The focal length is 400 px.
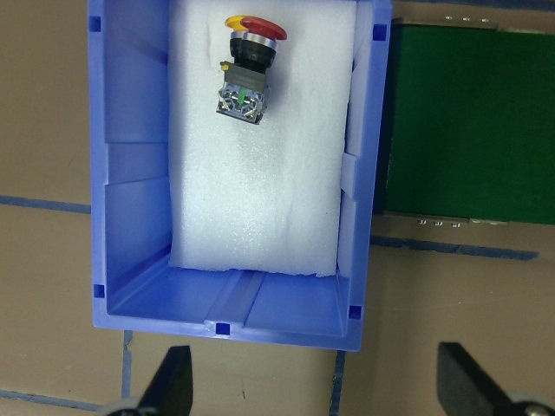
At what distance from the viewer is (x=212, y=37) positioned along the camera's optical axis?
372 millimetres

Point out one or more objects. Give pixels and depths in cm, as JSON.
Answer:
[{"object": "button", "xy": [244, 87], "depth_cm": 32.2}]

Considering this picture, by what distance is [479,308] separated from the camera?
1.378 feet

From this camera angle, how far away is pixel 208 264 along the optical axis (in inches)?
15.78

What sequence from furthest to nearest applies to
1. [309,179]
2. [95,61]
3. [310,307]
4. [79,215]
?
[79,215] > [309,179] > [310,307] > [95,61]

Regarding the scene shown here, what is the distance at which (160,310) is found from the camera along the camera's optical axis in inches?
12.43

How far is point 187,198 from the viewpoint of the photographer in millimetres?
393

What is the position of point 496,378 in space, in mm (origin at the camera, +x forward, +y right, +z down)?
(430, 232, 181)

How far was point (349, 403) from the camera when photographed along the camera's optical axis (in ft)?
1.471

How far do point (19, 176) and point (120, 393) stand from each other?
27.3 cm

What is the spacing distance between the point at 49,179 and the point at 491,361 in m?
0.515

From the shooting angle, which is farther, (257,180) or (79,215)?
(79,215)

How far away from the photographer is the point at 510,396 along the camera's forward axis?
1.417 ft

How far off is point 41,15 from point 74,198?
0.627 ft

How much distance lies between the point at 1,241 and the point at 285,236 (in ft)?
1.075

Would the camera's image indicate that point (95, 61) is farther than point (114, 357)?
No

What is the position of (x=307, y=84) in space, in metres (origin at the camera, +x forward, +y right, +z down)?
(0.370, 0.025, -0.115)

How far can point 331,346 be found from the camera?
11.40 inches
